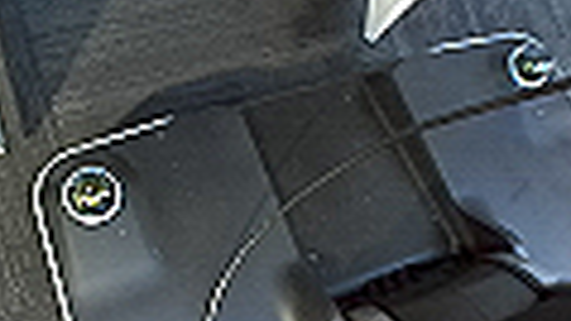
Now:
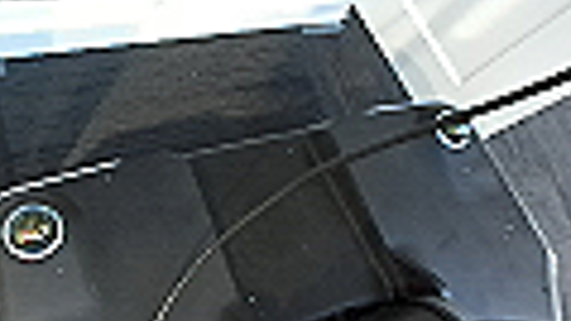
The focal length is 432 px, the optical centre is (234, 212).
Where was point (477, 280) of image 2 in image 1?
[550, 232]
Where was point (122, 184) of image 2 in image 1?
[175, 141]
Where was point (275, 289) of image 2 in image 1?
[335, 246]
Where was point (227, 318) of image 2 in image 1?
[291, 277]
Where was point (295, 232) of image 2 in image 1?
[354, 185]
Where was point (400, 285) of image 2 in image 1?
[467, 240]
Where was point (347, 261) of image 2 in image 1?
[410, 214]
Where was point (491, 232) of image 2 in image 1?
[568, 180]
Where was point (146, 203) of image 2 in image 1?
[202, 161]
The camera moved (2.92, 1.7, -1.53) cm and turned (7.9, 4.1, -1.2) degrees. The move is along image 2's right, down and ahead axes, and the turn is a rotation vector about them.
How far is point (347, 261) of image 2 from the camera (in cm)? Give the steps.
In image 1: (410, 214)
Lens distortion: small
Corrected for the turn = (410, 214) rotated by (-7.9, -4.1, 1.2) degrees = (376, 276)
Disparity in x = 376 − 347 = 29 px
Pixels from centre = 376 − 234 = 142 px
Depth = (focal length × move right − pixels from centre × move ahead) / disparity = (432 × 2.92 − 142 × (-1.53)) / 29 = (1261.44 − (-217.26)) / 29 = 1478.7 / 29 = 51.0 cm
